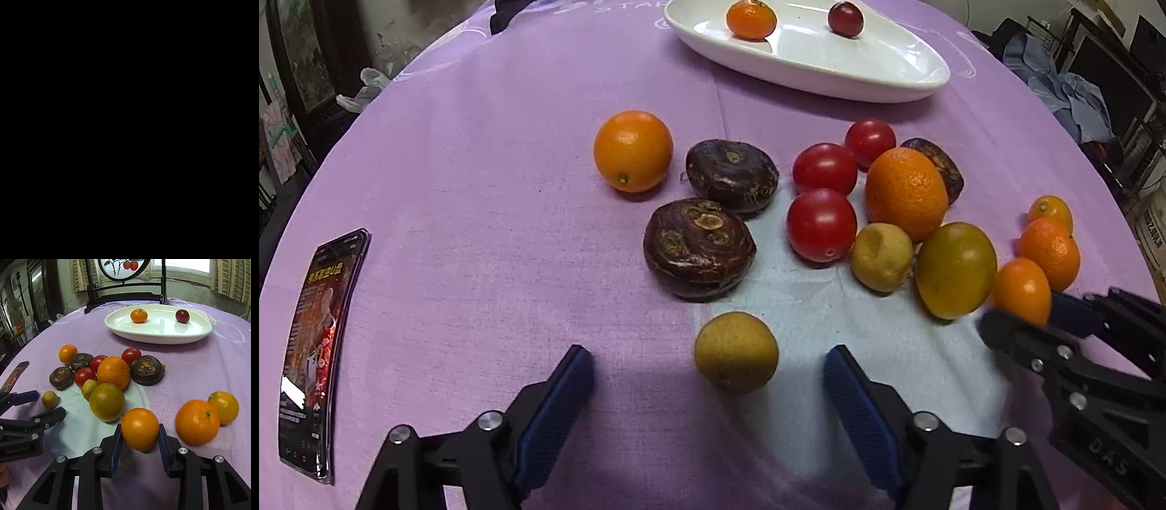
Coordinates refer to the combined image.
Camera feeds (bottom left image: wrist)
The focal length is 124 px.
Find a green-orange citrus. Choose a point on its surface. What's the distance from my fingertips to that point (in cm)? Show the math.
Where the fingertips would meet: at (141, 430), depth ≈ 12.9 cm
Green-orange citrus: at (107, 402), depth ≈ 11.2 cm
Forward = object depth - fingertip depth = 11.2 - 12.9 = -1.7 cm
Right of the fingertips ≈ -3.2 cm
Down from the fingertips ≈ -3.1 cm
Distance = sqrt(forward^2 + right^2 + down^2) = sqrt((-1.7)^2 + (-3.2)^2 + (-3.1)^2) = 4.8 cm
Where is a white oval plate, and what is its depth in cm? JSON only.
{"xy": [160, 338], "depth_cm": 18.0}
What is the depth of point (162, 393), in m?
0.155
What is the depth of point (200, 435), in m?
0.094
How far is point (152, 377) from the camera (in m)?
0.151
